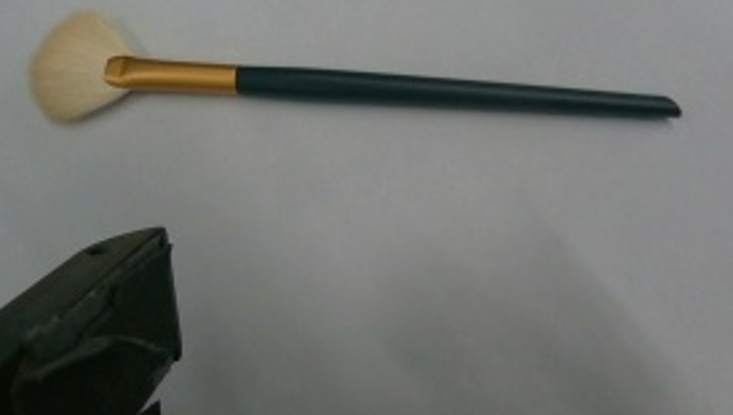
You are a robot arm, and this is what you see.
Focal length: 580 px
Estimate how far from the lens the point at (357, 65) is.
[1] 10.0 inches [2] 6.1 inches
2
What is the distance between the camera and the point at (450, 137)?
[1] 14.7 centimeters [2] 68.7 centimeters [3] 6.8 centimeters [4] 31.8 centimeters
1
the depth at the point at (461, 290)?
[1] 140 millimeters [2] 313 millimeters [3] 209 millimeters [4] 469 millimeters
1
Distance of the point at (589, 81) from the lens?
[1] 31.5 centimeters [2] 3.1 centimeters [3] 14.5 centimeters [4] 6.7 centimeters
3
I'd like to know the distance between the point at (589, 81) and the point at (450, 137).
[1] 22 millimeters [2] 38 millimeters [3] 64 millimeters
2
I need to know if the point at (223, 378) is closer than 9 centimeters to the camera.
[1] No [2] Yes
1
